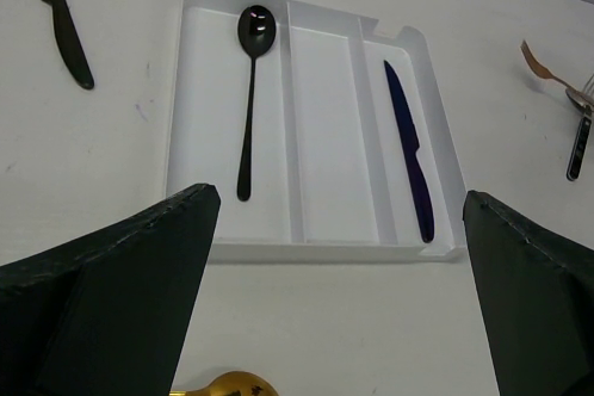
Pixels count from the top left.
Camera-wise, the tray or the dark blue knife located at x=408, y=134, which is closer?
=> The closer one is the tray.
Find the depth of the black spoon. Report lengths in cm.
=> That's 45.2 centimetres.
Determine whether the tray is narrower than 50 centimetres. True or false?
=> true
